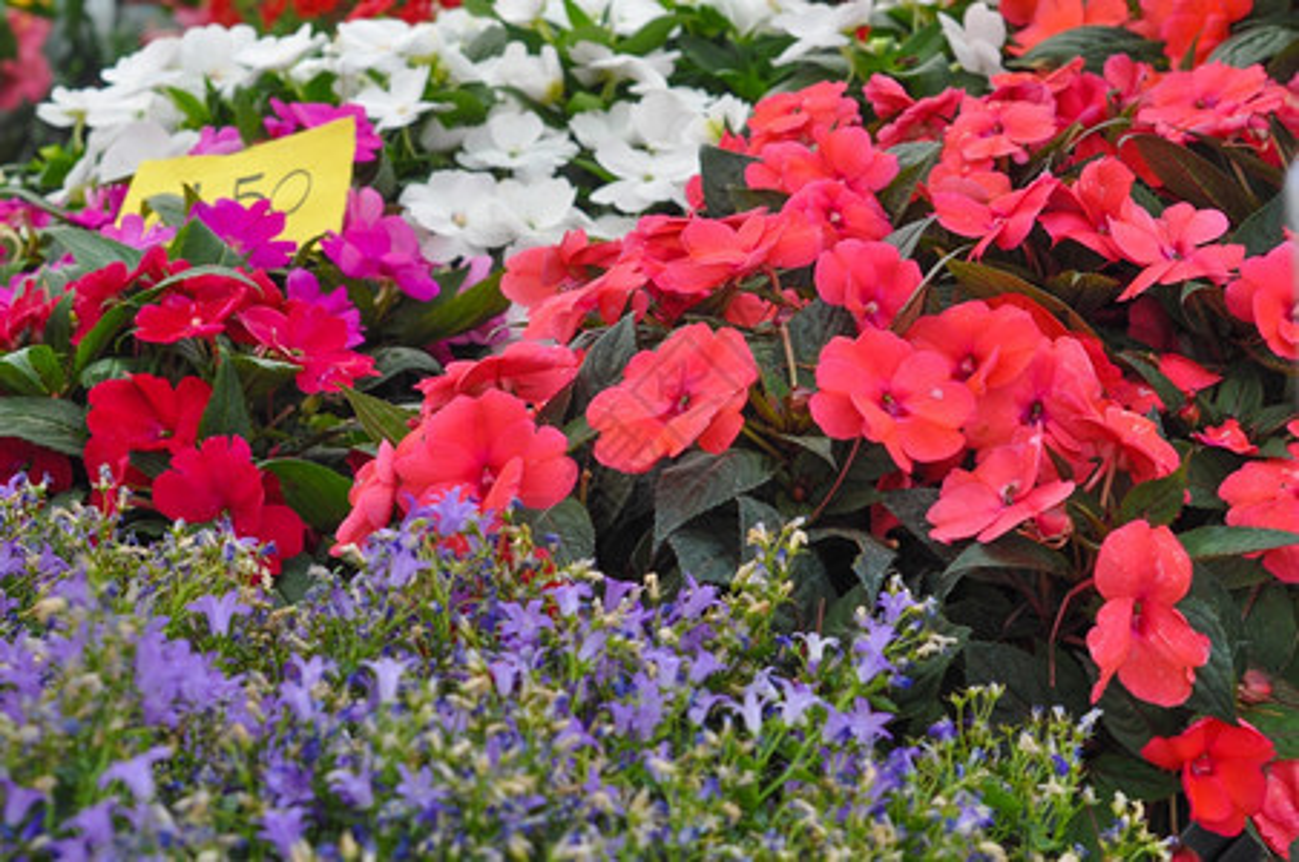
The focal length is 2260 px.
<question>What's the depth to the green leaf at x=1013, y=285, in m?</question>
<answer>0.813 metres</answer>
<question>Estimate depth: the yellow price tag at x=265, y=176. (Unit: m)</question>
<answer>1.054 metres</answer>
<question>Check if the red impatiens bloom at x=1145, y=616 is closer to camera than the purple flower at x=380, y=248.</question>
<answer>yes</answer>
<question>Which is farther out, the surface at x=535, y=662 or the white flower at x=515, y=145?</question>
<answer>the white flower at x=515, y=145</answer>
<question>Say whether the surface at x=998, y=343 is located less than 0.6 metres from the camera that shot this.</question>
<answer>no</answer>
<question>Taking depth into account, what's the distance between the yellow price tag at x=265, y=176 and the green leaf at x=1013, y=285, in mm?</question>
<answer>398 millimetres</answer>
